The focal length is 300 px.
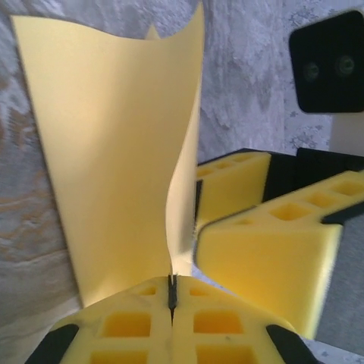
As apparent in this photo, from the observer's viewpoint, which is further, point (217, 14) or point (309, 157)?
point (217, 14)

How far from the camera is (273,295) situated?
88 millimetres

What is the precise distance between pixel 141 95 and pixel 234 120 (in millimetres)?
169

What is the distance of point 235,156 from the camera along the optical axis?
15.7 centimetres

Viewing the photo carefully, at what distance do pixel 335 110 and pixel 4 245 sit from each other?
0.469ft

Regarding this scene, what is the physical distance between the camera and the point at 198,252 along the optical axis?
0.096 meters

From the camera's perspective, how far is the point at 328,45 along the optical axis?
13.1 centimetres

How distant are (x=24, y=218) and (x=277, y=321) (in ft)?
0.217

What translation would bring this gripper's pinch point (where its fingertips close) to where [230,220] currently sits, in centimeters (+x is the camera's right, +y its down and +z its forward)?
(1.9, -2.3, 0.3)

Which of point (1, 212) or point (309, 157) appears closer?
point (1, 212)

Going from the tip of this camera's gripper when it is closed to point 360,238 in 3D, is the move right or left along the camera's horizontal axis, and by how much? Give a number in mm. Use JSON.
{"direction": "right", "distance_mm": 53}

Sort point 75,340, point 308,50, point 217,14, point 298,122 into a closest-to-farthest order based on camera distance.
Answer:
1. point 75,340
2. point 308,50
3. point 217,14
4. point 298,122

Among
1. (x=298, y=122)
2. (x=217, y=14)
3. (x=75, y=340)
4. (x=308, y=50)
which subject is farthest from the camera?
(x=298, y=122)

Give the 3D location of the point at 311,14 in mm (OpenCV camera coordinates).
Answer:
(237, -307, 550)

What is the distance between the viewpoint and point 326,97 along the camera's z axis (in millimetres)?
141

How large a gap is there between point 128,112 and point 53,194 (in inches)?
1.45

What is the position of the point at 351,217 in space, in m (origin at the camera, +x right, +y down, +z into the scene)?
(0.046, 0.010, 0.083)

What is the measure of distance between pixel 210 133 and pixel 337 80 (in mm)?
88

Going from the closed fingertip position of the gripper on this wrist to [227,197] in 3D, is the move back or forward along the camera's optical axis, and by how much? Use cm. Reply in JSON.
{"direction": "forward", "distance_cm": 5.0}

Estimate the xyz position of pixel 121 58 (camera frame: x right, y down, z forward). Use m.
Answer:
(-0.021, -0.043, 0.101)

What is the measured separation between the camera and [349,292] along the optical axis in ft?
0.287

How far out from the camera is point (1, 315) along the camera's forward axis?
71mm

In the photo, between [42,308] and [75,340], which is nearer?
[75,340]

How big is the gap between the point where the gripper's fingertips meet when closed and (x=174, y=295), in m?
0.019

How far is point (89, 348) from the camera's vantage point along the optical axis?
0.055 metres

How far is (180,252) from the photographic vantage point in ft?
0.335

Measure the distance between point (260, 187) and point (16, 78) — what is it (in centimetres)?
11.6
